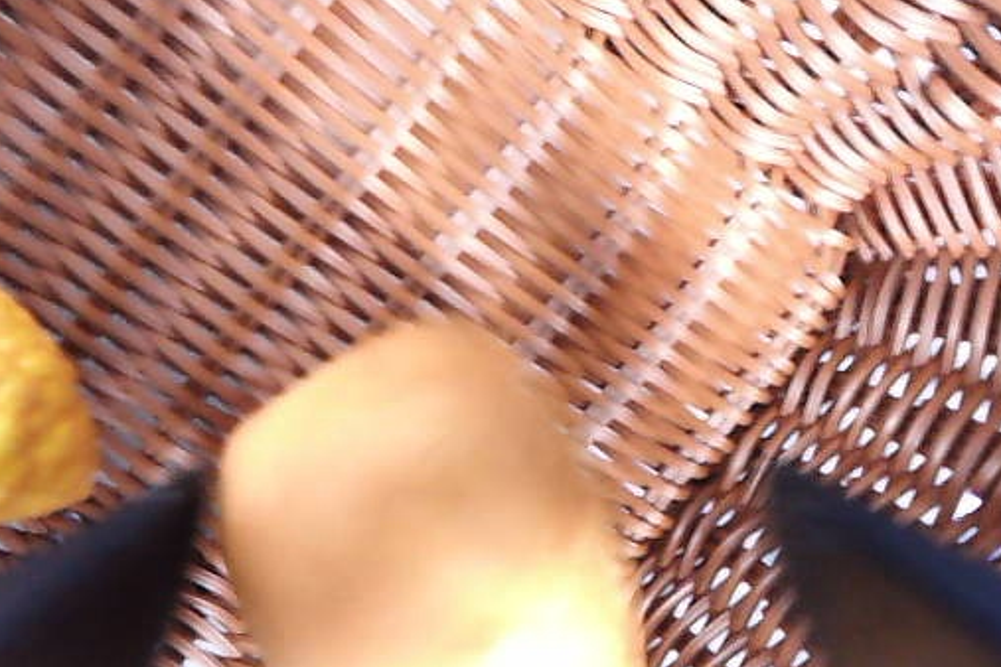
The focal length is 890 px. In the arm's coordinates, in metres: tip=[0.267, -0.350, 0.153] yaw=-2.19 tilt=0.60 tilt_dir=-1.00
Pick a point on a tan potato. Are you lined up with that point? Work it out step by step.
Tan potato: pixel (437, 567)
Where the gripper would land if it went straight down: (488, 490)
Offset right in the picture ≈ -0.014 m
Offset up in the picture ≈ -0.008 m
Picture right, in the arm's axes = (cos(yaw), sin(yaw)) = (cos(-2.19), sin(-2.19)) = (-0.580, -0.814)
Picture up, in the arm's axes = (-sin(yaw), cos(yaw)) = (0.814, -0.580)
Move = offset right * picture right + offset up * picture up = -0.014 * (-0.580, -0.814) + (-0.008) * (0.814, -0.580) = (0.002, 0.016) m
New position = tip + move = (0.267, -0.350) + (0.002, 0.016) = (0.269, -0.334) m
Distance to move = sqrt(0.002^2 + 0.016^2) = 0.016 m
Lined up (within 0.02 m)? 0.016 < 0.02, so yes
